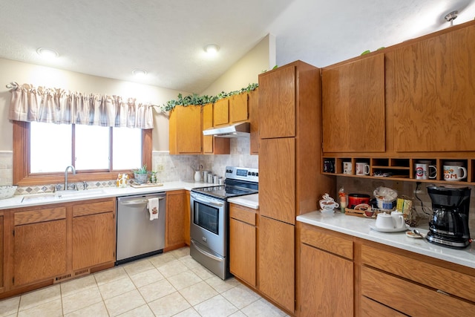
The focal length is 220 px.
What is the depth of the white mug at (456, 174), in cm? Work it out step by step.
Opposite edges: (443, 173), (467, 173)
Actual span ≈ 14.6 cm
Span in pixels = 467 - 443 = 24 px
Depth = focal length * actual span / span in pixels = 220 * 14.6 / 24 = 133.8 cm
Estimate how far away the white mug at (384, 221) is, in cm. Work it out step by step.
Opposite edges: (375, 224), (394, 224)
Actual span ≈ 12.8 cm
Span in pixels = 394 - 375 = 19 px
Depth = focal length * actual span / span in pixels = 220 * 12.8 / 19 = 148.2 cm
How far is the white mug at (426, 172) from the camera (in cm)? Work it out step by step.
Opposite edges: (414, 171), (437, 171)
Actual span ≈ 15.0 cm
Span in pixels = 437 - 414 = 23 px
Depth = focal length * actual span / span in pixels = 220 * 15.0 / 23 = 143.5 cm
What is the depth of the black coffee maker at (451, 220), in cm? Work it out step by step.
Opposite edges: (448, 185), (448, 247)
Actual span ≈ 36.0 cm
Span in pixels = 247 - 185 = 62 px
Depth = focal length * actual span / span in pixels = 220 * 36.0 / 62 = 127.7 cm
